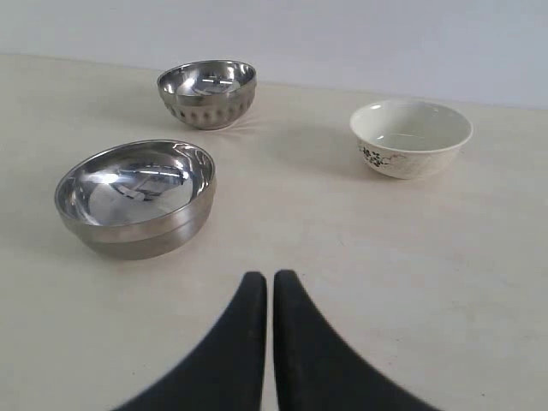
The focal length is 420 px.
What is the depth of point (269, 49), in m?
0.693
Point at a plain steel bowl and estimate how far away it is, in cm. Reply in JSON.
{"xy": [135, 200], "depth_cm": 42.3}
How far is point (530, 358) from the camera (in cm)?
28.6
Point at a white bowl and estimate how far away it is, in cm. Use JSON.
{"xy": [409, 139], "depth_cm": 51.5}
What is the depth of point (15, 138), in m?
0.600
